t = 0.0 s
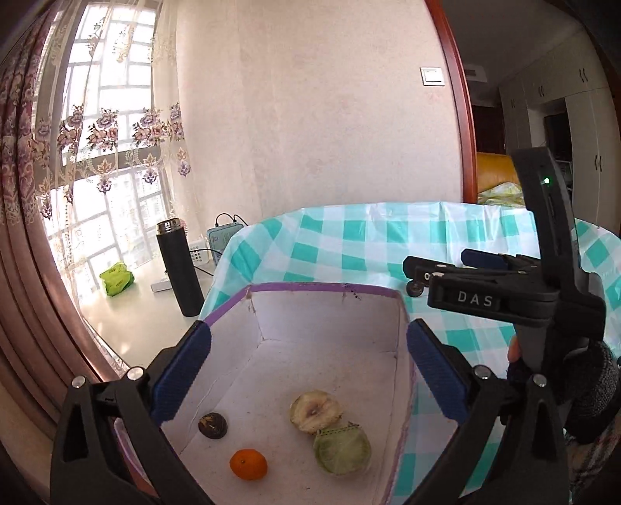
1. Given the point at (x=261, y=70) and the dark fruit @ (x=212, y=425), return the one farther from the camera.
point at (x=261, y=70)
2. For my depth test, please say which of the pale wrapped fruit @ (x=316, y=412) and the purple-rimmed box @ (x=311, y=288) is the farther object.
purple-rimmed box
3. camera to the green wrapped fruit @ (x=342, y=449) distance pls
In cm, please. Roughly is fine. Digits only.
18
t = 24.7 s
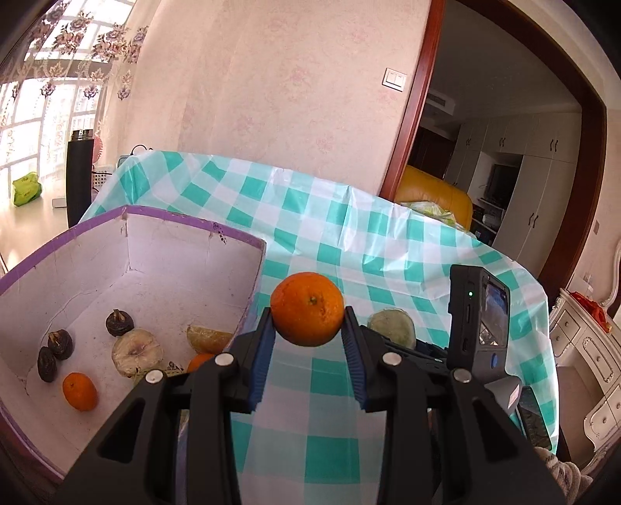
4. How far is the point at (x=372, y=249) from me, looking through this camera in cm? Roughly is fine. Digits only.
59
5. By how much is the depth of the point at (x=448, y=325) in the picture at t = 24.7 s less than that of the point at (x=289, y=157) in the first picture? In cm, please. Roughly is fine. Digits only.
58
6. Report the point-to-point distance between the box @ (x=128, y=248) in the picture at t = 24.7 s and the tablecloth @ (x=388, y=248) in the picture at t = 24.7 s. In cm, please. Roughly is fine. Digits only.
57
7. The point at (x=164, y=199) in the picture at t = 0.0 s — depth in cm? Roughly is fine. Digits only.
108
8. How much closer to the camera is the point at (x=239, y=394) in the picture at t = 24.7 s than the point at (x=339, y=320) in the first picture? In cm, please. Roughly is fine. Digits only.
29
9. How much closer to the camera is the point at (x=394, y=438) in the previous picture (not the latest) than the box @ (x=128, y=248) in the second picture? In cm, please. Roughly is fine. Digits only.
14
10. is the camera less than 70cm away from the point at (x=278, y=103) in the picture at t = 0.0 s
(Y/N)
N.
